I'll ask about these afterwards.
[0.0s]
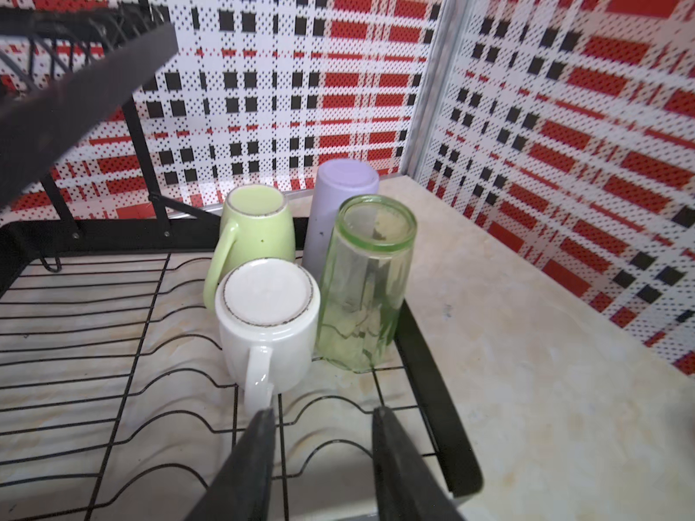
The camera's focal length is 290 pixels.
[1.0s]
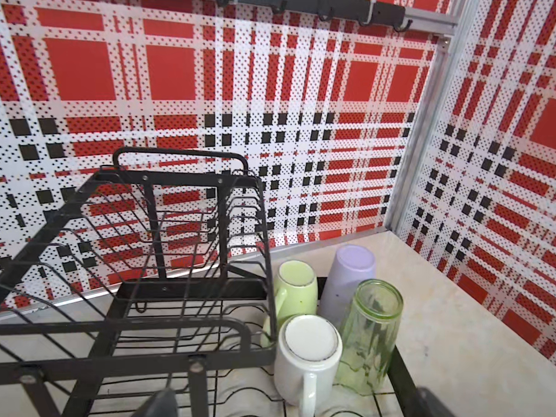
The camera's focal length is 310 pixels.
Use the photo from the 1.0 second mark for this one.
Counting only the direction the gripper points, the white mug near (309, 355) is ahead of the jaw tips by 8in.
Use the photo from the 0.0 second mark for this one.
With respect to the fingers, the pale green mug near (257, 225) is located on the left.
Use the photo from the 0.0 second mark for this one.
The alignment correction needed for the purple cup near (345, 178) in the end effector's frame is 1in right and 1in up.
